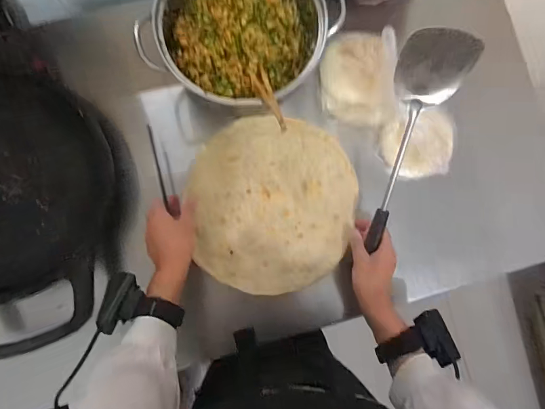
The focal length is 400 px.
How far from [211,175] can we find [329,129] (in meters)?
0.20

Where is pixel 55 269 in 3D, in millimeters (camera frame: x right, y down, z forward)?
(-331, 100, 608)

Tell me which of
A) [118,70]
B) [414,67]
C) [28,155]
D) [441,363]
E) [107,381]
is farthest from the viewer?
[118,70]

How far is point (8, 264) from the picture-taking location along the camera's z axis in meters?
0.58

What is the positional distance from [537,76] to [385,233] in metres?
1.77

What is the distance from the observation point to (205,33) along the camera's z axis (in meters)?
0.60

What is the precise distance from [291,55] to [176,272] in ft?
1.23

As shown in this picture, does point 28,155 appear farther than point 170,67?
Yes

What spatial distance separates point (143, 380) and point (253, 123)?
0.39m

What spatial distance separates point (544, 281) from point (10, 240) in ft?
4.74

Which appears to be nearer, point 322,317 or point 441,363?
point 441,363

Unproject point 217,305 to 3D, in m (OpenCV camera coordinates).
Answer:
(-0.111, 0.206, 0.808)

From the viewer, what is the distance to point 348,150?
64.4 cm

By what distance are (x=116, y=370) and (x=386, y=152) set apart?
0.48m

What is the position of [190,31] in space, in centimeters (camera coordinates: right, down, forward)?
(-12.4, -26.3, 60.4)

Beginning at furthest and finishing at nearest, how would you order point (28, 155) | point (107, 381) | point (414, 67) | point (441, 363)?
1. point (28, 155)
2. point (441, 363)
3. point (414, 67)
4. point (107, 381)

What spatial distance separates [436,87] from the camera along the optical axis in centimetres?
48.5

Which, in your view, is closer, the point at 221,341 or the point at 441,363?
the point at 441,363

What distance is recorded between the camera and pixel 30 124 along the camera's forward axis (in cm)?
60.3

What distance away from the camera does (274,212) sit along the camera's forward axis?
24.62 inches

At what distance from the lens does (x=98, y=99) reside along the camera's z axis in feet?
2.57

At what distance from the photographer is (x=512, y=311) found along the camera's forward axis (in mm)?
1559

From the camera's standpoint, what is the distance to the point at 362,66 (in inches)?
23.94
